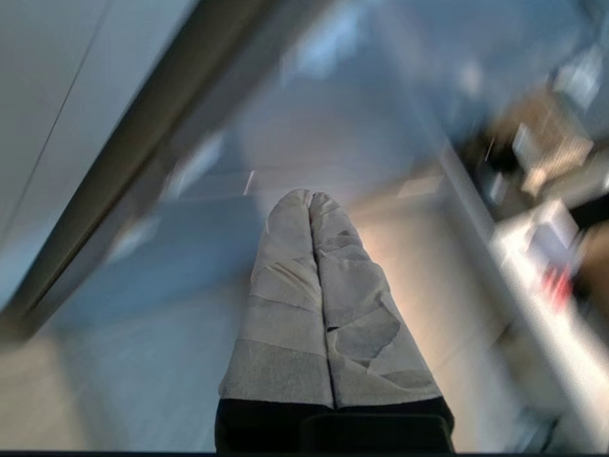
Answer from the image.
Does the spot at <569, 333> appear closer to the camera than the spot at <13, 225> in this picture? no
From where this photo was taken, how far away is the spot at <556, 285>, in inches? 39.5
Please tell me the depth of the spot at <600, 425> as seen from the camera. [inches] 33.9
Depth-wise, which is further back, the spot at <552, 246> or the spot at <571, 348>? spot at <552, 246>
What's the camera's distance to the spot at <605, 442>, in inches? 34.0
